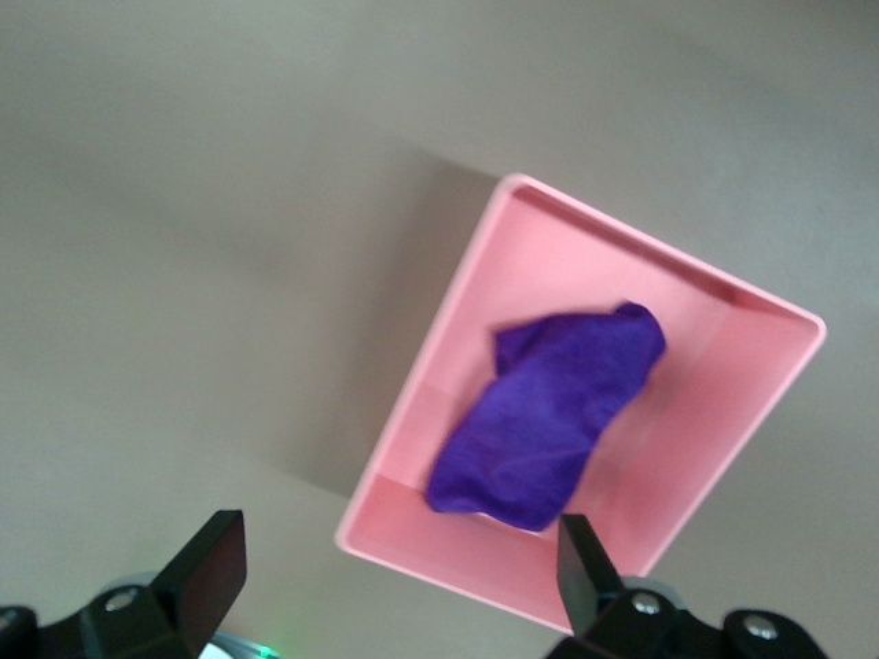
The lateral and vertical move bringing the gripper in line with the pink bin @ (544, 254) is 0.097 meters to the right and 0.091 meters up.
The distance separating the cloth @ (511, 463) from the fingertips is 0.332 meters.
Moving straight along its axis, the tool tip reaches the level of the pink bin @ (544, 254) after 0.286 meters.
